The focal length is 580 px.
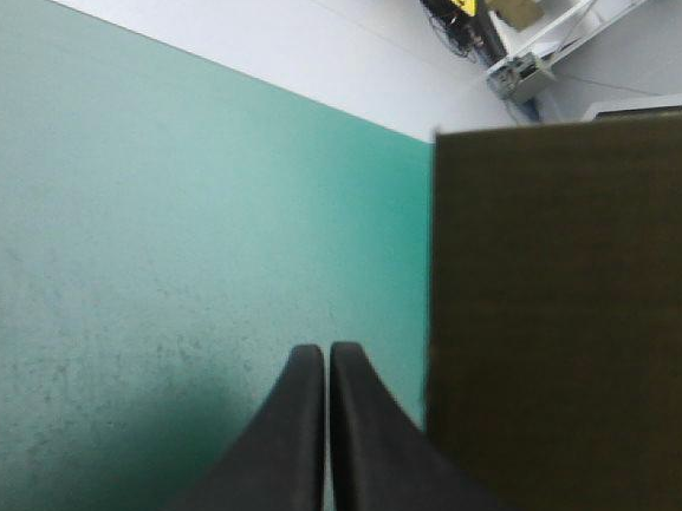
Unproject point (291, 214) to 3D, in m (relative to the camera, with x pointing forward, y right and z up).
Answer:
(0.590, -0.050, 0.042)

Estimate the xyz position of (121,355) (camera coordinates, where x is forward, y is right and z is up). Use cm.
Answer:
(39.3, -14.7, -6.7)

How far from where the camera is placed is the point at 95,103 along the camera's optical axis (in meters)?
0.466

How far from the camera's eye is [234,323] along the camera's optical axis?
47.5cm

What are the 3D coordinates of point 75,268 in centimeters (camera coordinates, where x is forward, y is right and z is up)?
(39.4, -18.0, -0.9)

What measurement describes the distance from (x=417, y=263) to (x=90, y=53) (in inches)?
17.09

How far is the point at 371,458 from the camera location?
0.254 feet

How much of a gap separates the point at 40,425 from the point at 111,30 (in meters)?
0.349

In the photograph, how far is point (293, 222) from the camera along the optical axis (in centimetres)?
58.7

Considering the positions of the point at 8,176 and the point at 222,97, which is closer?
the point at 8,176

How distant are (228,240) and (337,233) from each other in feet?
0.517

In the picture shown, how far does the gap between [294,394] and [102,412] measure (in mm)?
318

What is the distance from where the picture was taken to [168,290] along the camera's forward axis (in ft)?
1.450

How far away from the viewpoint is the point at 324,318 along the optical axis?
1.836 feet

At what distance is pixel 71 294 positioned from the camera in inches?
15.15

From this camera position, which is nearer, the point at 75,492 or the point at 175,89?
the point at 75,492

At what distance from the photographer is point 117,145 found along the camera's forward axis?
1.526 feet

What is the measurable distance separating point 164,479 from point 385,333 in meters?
0.295

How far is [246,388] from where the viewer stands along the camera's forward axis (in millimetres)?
457

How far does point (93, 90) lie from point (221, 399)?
270 mm
